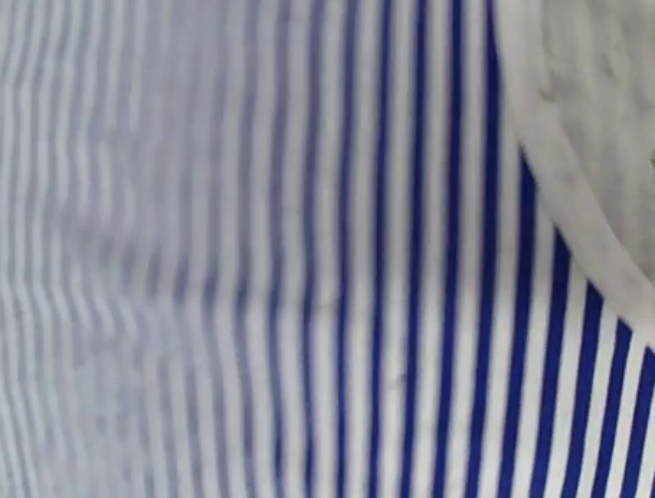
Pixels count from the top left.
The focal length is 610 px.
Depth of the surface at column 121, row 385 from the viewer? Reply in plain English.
The photo places the surface at column 121, row 385 at a depth of 18.3 cm.
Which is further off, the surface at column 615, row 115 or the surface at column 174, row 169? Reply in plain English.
Between the surface at column 615, row 115 and the surface at column 174, row 169, the object deeper in the scene is the surface at column 174, row 169.
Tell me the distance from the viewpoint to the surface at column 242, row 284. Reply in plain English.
The z-distance from the camera to the surface at column 242, row 284 is 16.9 cm.
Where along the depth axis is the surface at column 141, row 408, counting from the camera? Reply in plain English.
From the lens, the surface at column 141, row 408 is about 18.1 cm away.
